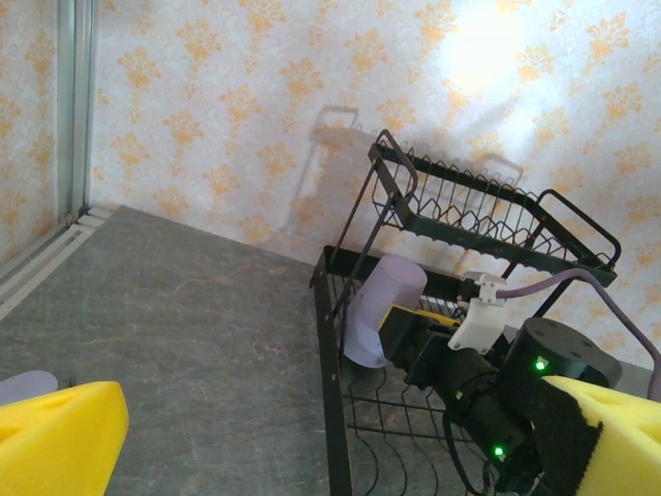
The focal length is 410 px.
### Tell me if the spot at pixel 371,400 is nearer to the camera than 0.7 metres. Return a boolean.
true

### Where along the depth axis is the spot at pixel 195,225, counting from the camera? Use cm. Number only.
68.0

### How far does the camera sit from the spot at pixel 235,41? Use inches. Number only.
21.1

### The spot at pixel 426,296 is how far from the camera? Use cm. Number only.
72.6

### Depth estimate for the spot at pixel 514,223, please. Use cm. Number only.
66.1

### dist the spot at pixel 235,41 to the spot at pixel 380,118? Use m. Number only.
0.221

